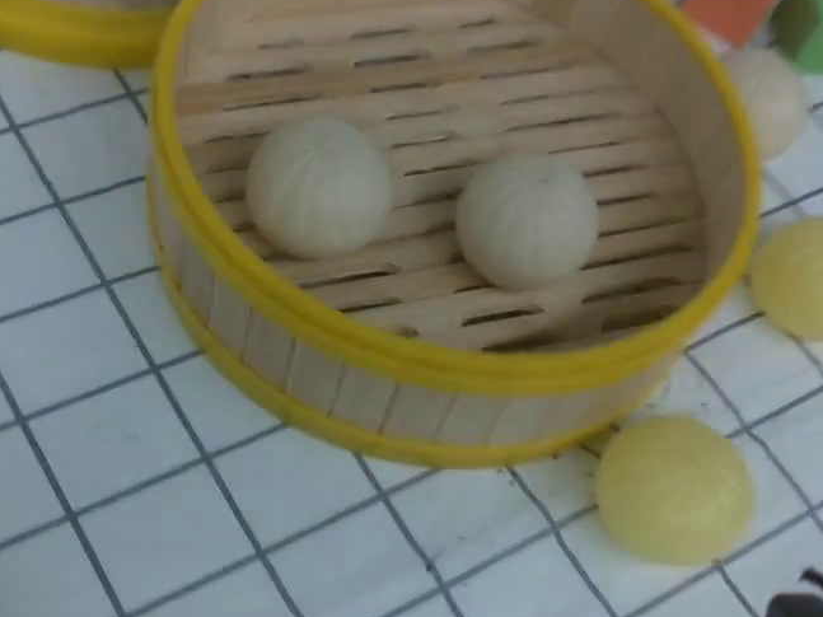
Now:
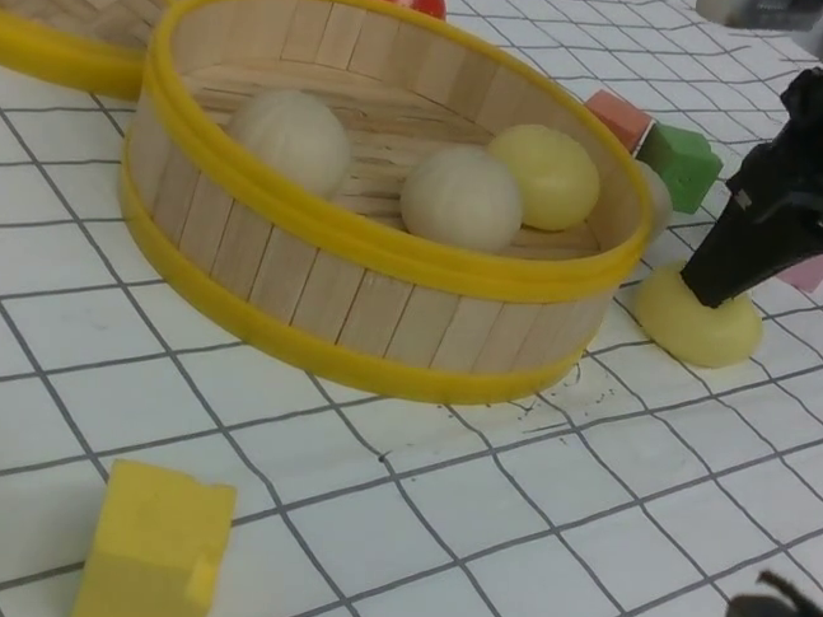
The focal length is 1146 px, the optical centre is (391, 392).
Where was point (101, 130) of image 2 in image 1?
[128, 129]
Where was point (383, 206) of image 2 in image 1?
[439, 216]
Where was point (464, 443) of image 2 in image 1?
[523, 523]
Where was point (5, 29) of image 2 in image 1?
[10, 17]
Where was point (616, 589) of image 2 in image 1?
out of view
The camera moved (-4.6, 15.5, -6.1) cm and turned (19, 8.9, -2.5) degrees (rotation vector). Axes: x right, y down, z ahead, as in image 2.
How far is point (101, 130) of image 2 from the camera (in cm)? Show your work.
Same point in image 1: (128, 129)
Lens distortion: small
Without the rotation = (128, 129) rotated by (-19, -8.9, 2.5) degrees = (-57, 496)
Disparity in y = 496 − 130 = 366 px
Pixels from centre = 496 − 392 = 104 px
Depth = (focal length × move down − pixels from centre × move ahead) / disparity = (1146 × 15.5 − 104 × (-6.1)) / 366 = (17763 − (-634.4)) / 366 = 18397.4 / 366 = 50.3 cm
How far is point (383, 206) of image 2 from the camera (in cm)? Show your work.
Same point in image 1: (439, 216)
Lens distortion: small
Without the rotation = (439, 216) rotated by (-19, -8.9, 2.5) degrees = (258, 599)
Disparity in y = 599 − 206 = 393 px
Pixels from centre = 599 − 392 = 207 px
Depth = (focal length × move down − pixels from centre × move ahead) / disparity = (1146 × 15.5 − 207 × (-6.1)) / 393 = (17763 − (-1262.7)) / 393 = 19025.7 / 393 = 48.4 cm
